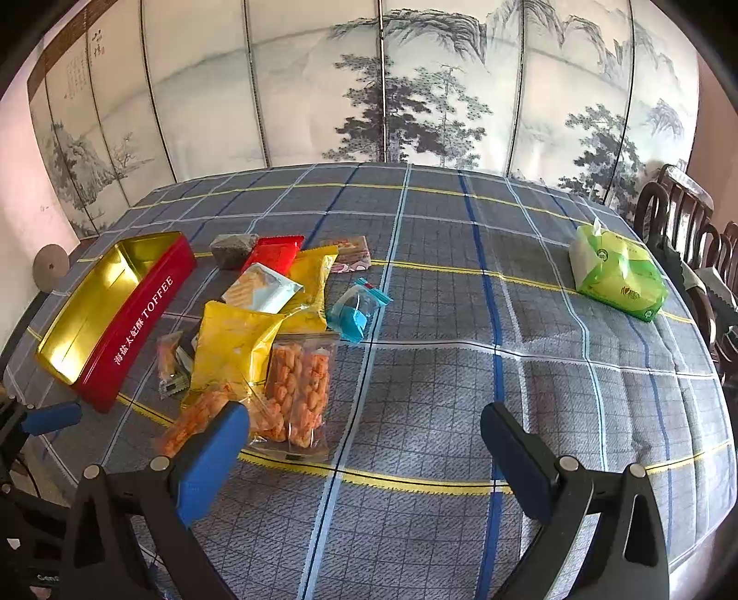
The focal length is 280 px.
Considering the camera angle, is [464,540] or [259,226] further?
[259,226]

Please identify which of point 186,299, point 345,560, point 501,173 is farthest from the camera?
point 501,173

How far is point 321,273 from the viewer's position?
0.833 ft

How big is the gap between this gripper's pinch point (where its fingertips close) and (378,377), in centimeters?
8.1

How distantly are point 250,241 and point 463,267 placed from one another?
0.773 feet

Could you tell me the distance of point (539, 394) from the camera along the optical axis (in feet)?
0.608

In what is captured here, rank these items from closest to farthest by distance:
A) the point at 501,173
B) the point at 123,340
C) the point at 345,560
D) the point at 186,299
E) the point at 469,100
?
the point at 345,560 < the point at 123,340 < the point at 186,299 < the point at 469,100 < the point at 501,173

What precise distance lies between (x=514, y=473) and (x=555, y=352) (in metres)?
0.187

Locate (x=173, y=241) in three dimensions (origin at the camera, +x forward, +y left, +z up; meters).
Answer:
(0.305, 0.252, 0.103)

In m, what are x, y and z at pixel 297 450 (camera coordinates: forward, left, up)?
(0.165, 0.043, -0.084)

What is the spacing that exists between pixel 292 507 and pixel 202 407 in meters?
0.087

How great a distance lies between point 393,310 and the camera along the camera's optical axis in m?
0.256

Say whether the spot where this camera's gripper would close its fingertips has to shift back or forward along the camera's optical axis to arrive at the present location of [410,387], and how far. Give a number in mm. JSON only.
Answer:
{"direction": "forward", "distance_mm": 69}

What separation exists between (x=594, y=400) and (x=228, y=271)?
401 mm

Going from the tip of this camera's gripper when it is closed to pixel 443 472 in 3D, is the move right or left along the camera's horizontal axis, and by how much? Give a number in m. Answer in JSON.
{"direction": "right", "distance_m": 0.050}

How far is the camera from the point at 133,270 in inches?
13.07

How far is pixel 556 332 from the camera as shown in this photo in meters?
0.223

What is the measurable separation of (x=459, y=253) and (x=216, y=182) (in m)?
0.583

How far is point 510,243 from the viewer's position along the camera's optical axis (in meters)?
0.328

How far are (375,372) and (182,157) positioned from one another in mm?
1352

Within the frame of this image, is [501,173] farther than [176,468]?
Yes

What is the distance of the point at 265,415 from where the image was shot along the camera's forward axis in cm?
17.1

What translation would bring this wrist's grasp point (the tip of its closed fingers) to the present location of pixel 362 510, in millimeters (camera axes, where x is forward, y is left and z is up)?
(13, 2, -78)

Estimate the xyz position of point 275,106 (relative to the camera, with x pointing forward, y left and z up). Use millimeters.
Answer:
(813, 333, 804)

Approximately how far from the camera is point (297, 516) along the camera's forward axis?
5.34 inches

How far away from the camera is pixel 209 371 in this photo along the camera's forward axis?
0.181 m

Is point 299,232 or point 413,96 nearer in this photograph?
point 299,232
